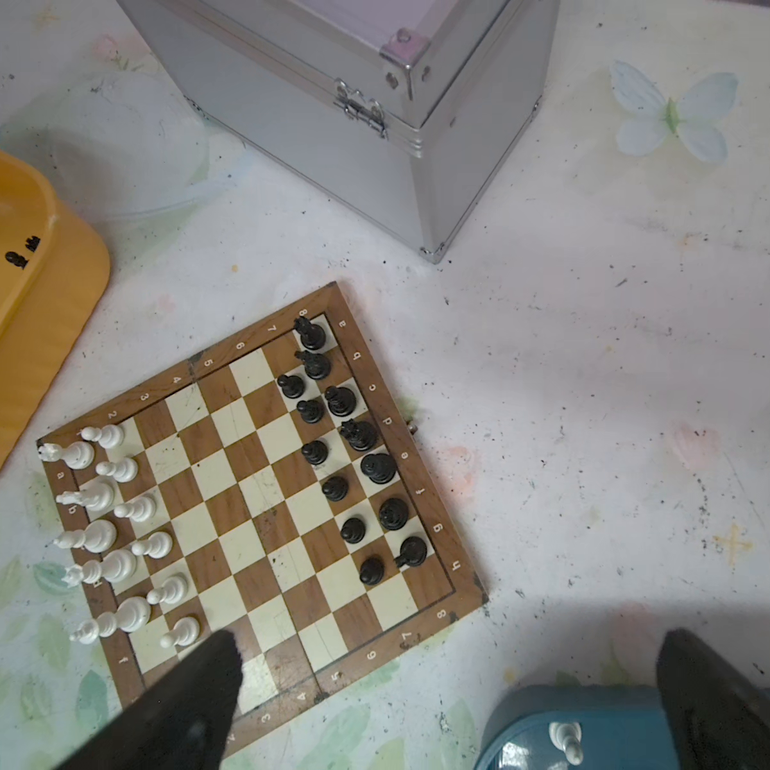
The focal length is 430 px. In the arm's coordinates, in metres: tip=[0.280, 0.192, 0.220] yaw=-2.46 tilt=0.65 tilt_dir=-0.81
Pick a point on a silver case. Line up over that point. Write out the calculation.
Silver case: pixel (312, 120)
Where the gripper would land: (462, 544)
Offset right in the picture: about -0.087 m
Offset up in the picture: about 0.240 m
Picture right, in the arm's axes = (cos(yaw), sin(yaw)) = (cos(-2.46), sin(-2.46)) = (-0.777, -0.630)
Picture up, in the arm's axes = (-sin(yaw), cos(yaw)) = (0.630, -0.777)
Move = offset right * picture right + offset up * picture up = -0.087 * (-0.777, -0.630) + 0.240 * (0.630, -0.777) = (0.219, -0.132) m
Goal = tip + move = (0.280, 0.192) + (0.219, -0.132) = (0.499, 0.060) m
Length of the move = sqrt(0.219^2 + (-0.132)^2) = 0.256 m
Lined up before the move (within 0.02 m)? 0.256 >= 0.02, so no
